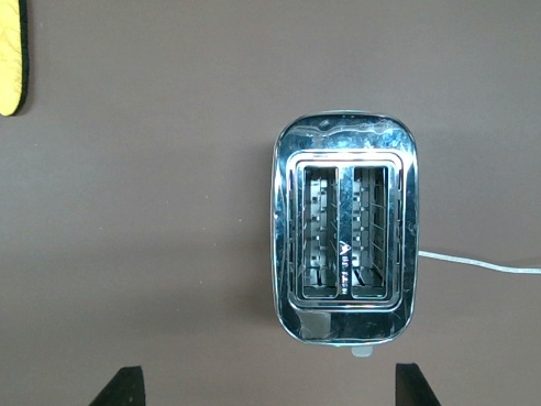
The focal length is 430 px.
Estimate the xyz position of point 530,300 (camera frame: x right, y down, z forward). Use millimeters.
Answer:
(385, 145, 598)

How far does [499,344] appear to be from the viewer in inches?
23.83

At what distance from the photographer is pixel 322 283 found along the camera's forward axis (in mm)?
479

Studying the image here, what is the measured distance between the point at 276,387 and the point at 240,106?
42.3cm

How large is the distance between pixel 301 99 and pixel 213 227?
0.225 meters

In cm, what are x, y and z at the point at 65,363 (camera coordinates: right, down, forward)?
(-31.4, 24.7, 66.2)

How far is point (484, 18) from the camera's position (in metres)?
0.585

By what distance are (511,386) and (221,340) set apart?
44.4cm

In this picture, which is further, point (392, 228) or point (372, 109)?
point (372, 109)

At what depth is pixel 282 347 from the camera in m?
0.633

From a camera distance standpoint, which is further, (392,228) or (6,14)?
(6,14)

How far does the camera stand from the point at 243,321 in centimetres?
63.6

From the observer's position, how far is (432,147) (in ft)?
1.970

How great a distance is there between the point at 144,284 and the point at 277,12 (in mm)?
440

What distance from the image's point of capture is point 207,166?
0.629m

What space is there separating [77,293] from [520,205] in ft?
2.199

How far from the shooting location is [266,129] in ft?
2.031

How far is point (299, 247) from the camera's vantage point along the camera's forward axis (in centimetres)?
45.1

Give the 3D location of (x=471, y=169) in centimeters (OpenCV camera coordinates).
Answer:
(29.0, -4.8, 59.7)

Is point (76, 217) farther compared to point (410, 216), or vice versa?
point (76, 217)

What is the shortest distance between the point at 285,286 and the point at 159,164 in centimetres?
29.3
